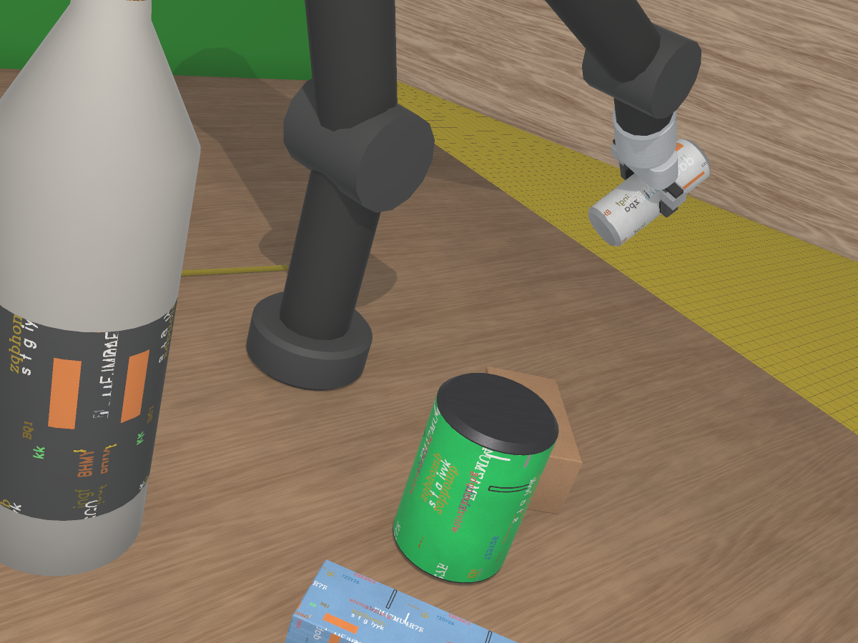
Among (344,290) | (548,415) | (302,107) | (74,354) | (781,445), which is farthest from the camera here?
(781,445)

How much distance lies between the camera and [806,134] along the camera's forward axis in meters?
3.277

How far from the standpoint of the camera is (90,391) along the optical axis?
1.408ft

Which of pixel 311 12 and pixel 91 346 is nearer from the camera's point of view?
pixel 91 346

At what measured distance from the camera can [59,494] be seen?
457 mm

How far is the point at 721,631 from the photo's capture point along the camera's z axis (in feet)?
1.923

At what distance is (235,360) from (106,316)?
284 mm

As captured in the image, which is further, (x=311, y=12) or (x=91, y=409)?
(x=311, y=12)

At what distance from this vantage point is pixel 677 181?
3.250 feet

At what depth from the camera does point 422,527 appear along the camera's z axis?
0.545m

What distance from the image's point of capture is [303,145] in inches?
24.51

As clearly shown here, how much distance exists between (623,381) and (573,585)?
27.9 cm

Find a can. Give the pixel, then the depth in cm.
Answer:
(643,198), 98.7 cm

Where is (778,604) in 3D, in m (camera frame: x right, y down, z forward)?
(0.236, 0.191, 0.624)

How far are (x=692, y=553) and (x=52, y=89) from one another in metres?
0.503

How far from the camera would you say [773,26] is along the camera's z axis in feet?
10.446

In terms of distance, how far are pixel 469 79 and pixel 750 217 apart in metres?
1.202

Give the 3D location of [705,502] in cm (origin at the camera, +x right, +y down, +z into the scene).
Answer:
(21.0, 13.8, 70.2)
